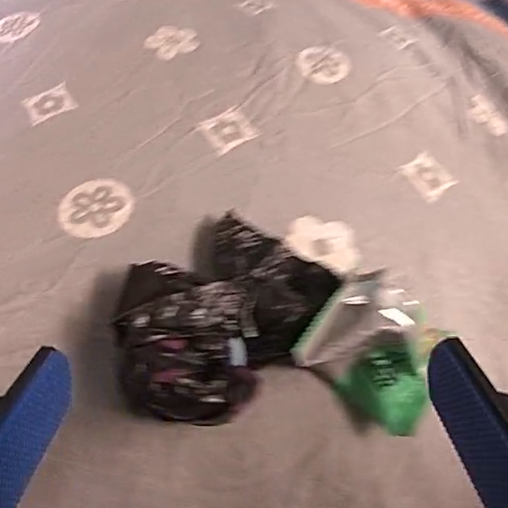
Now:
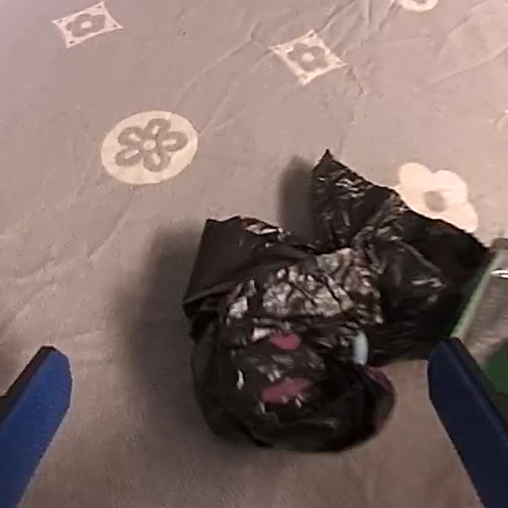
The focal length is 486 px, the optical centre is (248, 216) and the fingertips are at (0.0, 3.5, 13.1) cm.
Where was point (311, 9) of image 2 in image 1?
[234, 87]
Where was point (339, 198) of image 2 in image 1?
[236, 247]
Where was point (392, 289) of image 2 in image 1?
[261, 311]
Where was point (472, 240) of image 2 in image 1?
[330, 276]
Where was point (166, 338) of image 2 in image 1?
[102, 348]
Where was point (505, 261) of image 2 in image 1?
[356, 291]
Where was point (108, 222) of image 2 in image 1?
[62, 266]
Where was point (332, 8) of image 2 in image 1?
[253, 85]
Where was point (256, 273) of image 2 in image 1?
[159, 299]
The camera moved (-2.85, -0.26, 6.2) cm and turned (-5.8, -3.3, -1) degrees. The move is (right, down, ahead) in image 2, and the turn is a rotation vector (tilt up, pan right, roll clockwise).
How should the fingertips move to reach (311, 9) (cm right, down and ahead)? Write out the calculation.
In image 1: (234, 87)
Lens distortion: too large to triangulate
Depth ≈ 29.1 cm
Right of the camera ≈ 4.0 cm
Down from the camera ≈ -13.3 cm
Offset = (right, down, depth) − fingertips = (4.0, -13.3, 29.1) − (0.0, 3.5, 13.1) = (4.0, -16.8, 16.0) cm
If I closed now, would that point be between the fingertips? no
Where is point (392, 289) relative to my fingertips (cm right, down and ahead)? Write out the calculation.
In image 1: (261, 311)
Lens distortion: small
With the camera's turn undone = (261, 311) rotated by (5.8, 3.3, 1) degrees = (287, 261)
Disparity in x = 287 − 392 = -105 px
Pixels from centre = 287 − 248 = 39 px
Depth = (focal length × move right − pixels from centre × move ahead) / disparity = (486 × (-2.85) − 39 × 6.2) / (-105) = (-1385.1 − 241.8) / (-105) = -1626.9 / (-105) = 15.5 cm
Right of the camera ≈ 4.8 cm
Down from the camera ≈ 2.4 cm
Offset = (right, down, depth) − fingertips = (4.8, 2.4, 15.5) − (0.0, 3.5, 13.1) = (4.8, -1.1, 2.4) cm
If I closed now, would that point be between the fingertips? no
